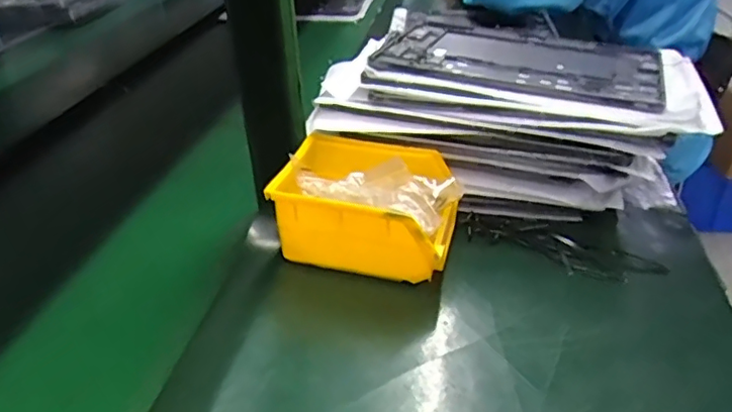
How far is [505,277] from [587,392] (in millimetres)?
119

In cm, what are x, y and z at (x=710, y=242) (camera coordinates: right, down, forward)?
(102.4, 11.0, 179.1)

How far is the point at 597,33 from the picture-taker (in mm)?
1088

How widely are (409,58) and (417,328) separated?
0.26 metres

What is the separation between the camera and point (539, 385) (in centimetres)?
39.4

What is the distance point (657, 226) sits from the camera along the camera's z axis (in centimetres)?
53.3

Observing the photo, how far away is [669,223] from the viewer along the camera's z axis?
54.4 centimetres

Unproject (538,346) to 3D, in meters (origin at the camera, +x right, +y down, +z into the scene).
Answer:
(0.122, 0.100, 0.425)

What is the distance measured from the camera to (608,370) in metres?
0.41

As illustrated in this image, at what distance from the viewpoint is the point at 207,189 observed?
60.9cm

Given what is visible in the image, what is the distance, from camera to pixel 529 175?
530mm

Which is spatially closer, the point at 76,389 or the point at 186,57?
the point at 76,389

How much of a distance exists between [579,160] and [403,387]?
0.25 meters

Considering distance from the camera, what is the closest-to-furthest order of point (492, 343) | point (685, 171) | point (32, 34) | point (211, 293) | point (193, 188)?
1. point (492, 343)
2. point (211, 293)
3. point (193, 188)
4. point (32, 34)
5. point (685, 171)

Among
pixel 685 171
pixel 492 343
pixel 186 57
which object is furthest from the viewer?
pixel 685 171

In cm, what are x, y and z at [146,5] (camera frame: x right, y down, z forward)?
(-54.4, -49.7, 149.0)

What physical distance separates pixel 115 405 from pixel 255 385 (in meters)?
0.09

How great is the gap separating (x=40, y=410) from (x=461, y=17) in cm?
91.2

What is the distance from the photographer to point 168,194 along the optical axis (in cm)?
61.0

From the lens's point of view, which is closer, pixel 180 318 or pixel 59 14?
pixel 180 318

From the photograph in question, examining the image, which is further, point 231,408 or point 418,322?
point 418,322

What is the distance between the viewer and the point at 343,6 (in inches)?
47.93

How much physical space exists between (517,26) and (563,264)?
667 mm
